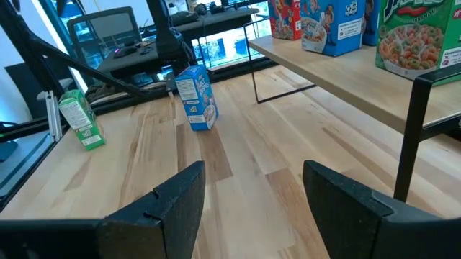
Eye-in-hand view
After going 0.7 metres forward, am I still short of the blue cereal box @ (192, 80)? Yes or no?
Answer: No
Side of the blue cereal box @ (192, 80) with respect to the end effector: left or right?
Answer: Left
